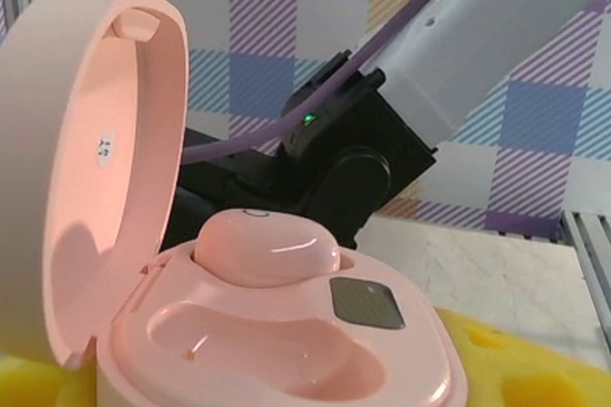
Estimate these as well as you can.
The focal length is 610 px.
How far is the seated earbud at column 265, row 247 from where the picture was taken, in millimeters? Approx. 80 mm.
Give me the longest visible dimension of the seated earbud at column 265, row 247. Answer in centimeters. Approx. 2.0 cm.
